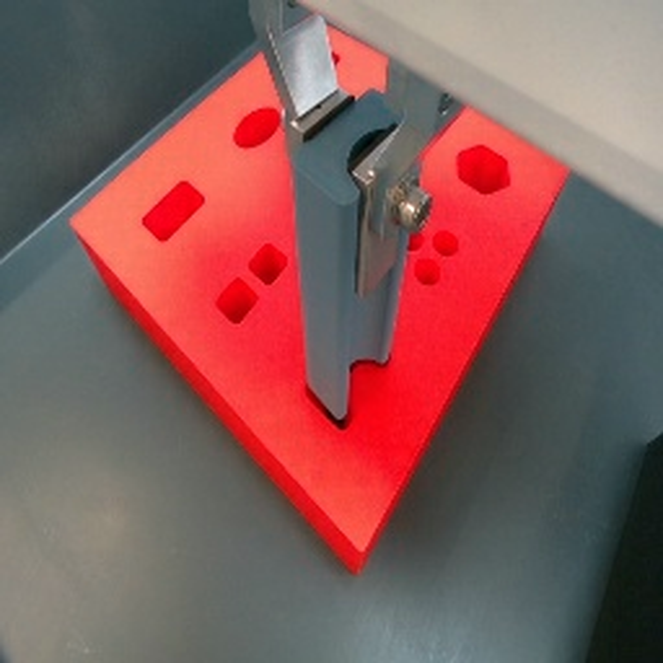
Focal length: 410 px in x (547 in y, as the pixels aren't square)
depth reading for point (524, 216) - 9.4 in.
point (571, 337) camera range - 10.3 in.
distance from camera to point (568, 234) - 11.8 in.
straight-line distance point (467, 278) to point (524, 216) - 2.1 in.
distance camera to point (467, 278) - 8.7 in.
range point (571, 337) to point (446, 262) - 4.1 in.
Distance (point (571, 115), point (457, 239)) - 6.9 in.
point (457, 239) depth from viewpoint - 9.2 in.
